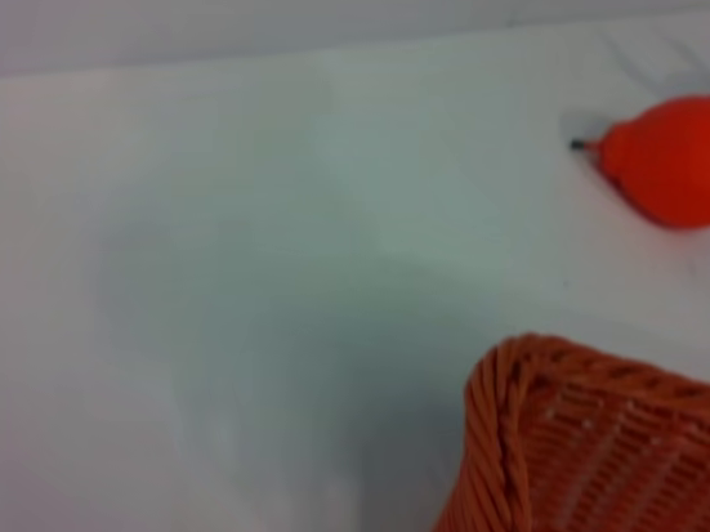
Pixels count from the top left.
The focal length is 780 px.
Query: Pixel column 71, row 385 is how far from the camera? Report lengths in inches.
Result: Around 11.4 in.
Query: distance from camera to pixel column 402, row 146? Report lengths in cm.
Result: Somewhere near 45.0 cm.
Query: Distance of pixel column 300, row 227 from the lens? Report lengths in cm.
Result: 38.1 cm, roughly.
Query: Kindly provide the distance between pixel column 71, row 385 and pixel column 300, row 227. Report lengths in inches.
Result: Looks like 5.4 in.
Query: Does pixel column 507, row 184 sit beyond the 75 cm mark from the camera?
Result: no
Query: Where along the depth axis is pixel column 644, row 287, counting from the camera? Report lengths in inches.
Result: Its depth is about 17.6 in.
